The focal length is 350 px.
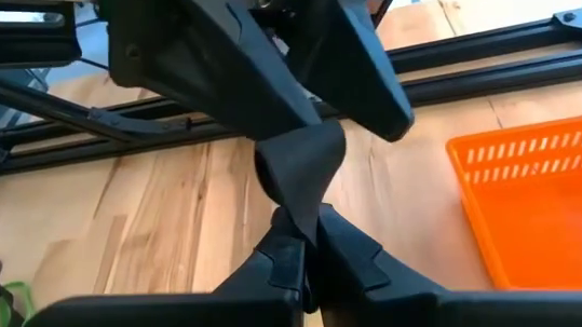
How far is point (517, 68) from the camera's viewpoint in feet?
1.086

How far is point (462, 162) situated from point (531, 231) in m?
0.068

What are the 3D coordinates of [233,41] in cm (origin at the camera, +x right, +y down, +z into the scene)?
(-1.5, -3.2, 9.2)

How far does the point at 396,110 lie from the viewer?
113mm

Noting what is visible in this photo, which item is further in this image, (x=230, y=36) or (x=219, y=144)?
(x=219, y=144)

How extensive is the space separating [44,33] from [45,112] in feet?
0.950

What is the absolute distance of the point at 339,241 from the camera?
7.8 centimetres

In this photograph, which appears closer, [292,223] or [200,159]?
[292,223]

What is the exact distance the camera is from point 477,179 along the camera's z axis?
11.04 inches

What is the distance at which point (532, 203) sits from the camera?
0.883 feet

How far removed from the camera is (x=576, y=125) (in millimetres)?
244

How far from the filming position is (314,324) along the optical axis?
255mm

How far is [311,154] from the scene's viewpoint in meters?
0.084

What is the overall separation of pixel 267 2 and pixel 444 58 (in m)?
0.289

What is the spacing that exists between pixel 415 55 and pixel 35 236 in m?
0.451

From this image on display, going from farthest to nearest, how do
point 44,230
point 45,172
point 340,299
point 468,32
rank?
point 45,172 → point 468,32 → point 44,230 → point 340,299

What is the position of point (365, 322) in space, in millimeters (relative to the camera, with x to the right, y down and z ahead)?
(12, 27, 59)

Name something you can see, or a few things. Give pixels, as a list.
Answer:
- black rubber band (300, 165)
